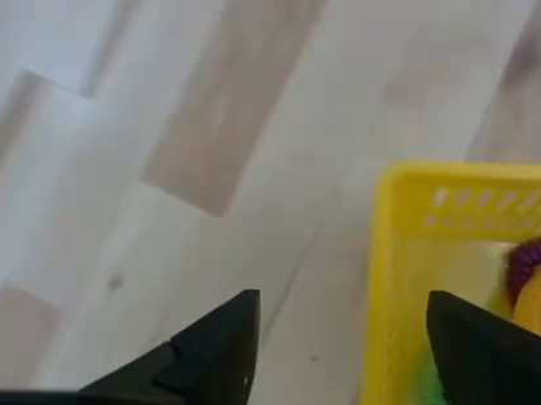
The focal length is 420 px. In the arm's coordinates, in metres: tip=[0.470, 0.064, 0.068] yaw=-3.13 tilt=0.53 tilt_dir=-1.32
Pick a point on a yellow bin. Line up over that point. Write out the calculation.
Yellow bin: at (457, 211)
Going straight down, the gripper lands at: (353, 304)
Offset right in the image ≈ 0.039 m
Offset up in the image ≈ 0.034 m
Image right, in the arm's axes = (cos(yaw), sin(yaw)) = (cos(-3.13), sin(-3.13)) = (-1.000, -0.012)
Image up, in the arm's axes = (-sin(yaw), cos(yaw)) = (0.012, -1.000)
Move = offset right × image right + offset up × image up = 0.039 × (-1.000, -0.012) + 0.034 × (0.012, -1.000) = (-0.039, -0.034) m
Goal = tip + move = (0.470, 0.064) + (-0.039, -0.034) = (0.431, 0.030) m
Distance to move = √((-0.039)² + (-0.034)²) = 0.052 m
Lined up to begin with (within 0.02 m)? 0.052 ≥ 0.02, so no
